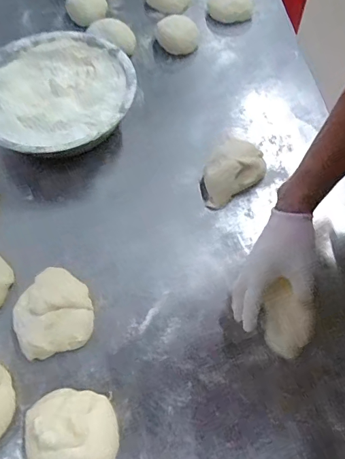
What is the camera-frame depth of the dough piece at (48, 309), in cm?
57.7
